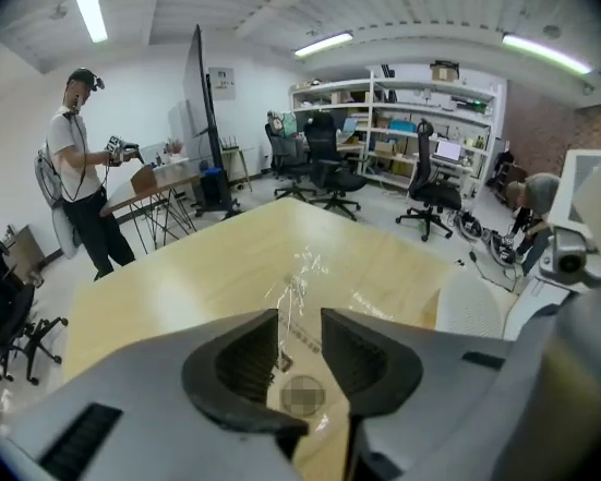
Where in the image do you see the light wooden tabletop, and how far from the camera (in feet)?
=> (182, 274), 0.8 ft
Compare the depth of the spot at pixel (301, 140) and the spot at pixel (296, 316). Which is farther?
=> The spot at pixel (301, 140) is farther.
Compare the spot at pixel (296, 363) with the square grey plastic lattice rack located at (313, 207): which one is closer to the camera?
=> I don't see the square grey plastic lattice rack anywhere in the frame.
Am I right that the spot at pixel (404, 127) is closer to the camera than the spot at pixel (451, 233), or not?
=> No.
